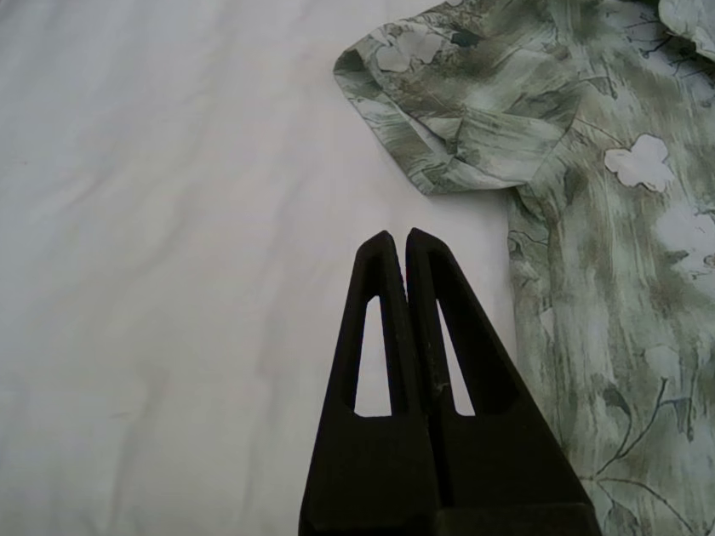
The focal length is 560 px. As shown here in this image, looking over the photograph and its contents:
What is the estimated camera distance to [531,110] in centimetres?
36.3

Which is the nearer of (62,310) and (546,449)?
(546,449)

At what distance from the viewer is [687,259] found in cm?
29.5

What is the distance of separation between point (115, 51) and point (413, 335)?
0.406m

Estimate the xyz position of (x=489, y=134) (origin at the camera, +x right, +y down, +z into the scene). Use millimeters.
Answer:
(76, -77, 318)

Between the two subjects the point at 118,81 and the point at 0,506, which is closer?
the point at 0,506

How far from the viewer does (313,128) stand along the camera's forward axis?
36.7 cm

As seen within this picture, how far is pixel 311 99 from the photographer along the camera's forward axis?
14.99 inches

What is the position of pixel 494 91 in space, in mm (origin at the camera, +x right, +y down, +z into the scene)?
(93, -120, 376)

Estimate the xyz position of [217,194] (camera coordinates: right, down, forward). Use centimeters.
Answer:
(-8.7, -4.6, 34.2)

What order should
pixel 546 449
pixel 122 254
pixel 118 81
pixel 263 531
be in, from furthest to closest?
1. pixel 118 81
2. pixel 122 254
3. pixel 263 531
4. pixel 546 449

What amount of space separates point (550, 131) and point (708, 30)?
158 millimetres

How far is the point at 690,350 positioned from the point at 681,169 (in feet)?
0.401

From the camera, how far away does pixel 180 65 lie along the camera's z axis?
403 millimetres

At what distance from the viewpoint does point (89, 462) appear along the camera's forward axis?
0.268 m

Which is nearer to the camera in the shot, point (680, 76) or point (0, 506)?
point (0, 506)

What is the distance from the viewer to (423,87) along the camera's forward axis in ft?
1.261

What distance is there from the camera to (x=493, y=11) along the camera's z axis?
0.397 meters

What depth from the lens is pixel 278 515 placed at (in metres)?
0.255

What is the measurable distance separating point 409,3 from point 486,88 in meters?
0.104

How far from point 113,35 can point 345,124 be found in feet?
0.675

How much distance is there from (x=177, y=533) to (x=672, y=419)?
0.774 feet

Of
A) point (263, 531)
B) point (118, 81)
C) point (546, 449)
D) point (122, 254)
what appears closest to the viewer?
point (546, 449)
